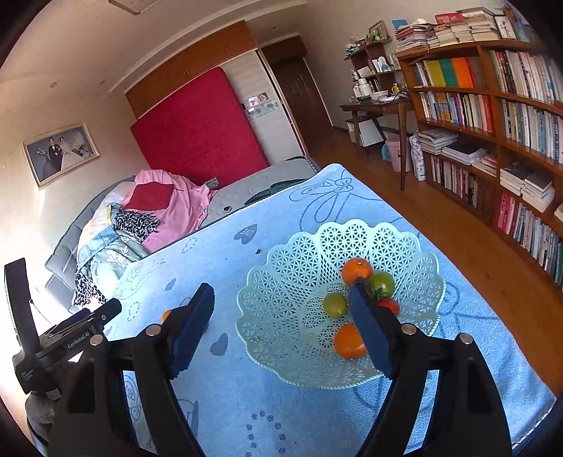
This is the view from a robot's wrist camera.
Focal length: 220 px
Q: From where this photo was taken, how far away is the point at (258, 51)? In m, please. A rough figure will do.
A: 2.51 metres
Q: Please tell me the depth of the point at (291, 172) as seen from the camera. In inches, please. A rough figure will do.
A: 74 inches
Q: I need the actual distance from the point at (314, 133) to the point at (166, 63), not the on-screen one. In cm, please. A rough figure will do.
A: 375 centimetres
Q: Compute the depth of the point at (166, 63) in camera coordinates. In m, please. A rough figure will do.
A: 2.44 metres
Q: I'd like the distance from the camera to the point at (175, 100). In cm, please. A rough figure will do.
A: 258 centimetres
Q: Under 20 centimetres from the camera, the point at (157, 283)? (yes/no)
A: no
